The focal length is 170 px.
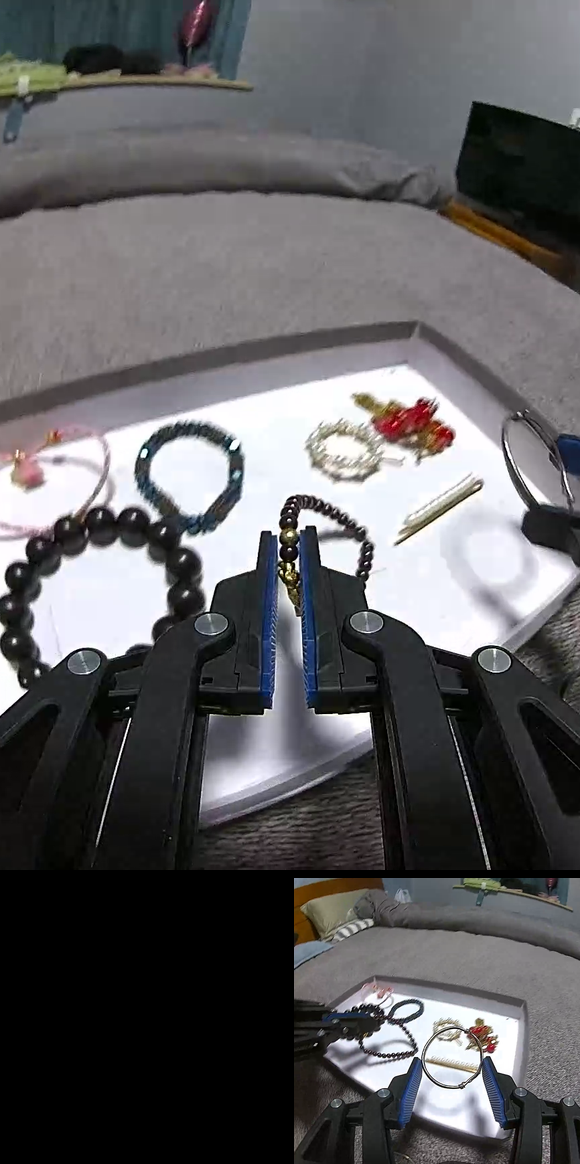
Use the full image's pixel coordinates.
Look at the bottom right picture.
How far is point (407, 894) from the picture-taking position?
1.671m

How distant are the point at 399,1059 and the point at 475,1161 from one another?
13.7cm

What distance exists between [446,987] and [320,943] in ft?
2.958

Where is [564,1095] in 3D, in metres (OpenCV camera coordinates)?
(0.138, 0.082, 0.126)

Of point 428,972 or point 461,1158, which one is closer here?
point 461,1158

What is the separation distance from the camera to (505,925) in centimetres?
60.6

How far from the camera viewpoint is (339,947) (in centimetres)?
69.8

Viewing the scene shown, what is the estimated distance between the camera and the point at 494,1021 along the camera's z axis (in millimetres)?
231

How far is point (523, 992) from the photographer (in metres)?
0.294

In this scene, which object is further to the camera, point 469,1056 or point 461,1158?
point 469,1056

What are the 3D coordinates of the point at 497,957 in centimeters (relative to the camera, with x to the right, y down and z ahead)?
(17.7, -18.9, 44.3)

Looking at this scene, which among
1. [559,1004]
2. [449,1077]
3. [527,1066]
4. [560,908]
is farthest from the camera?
[560,908]

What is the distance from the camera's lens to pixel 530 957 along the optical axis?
45.3 cm

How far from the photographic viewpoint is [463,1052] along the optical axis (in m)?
0.193

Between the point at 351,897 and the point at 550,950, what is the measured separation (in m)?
1.408

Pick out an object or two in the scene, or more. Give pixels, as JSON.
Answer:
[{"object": "thin silver wire bangle", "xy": [453, 1057]}]

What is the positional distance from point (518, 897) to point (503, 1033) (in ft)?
7.201

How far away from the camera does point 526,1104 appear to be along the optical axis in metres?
0.062
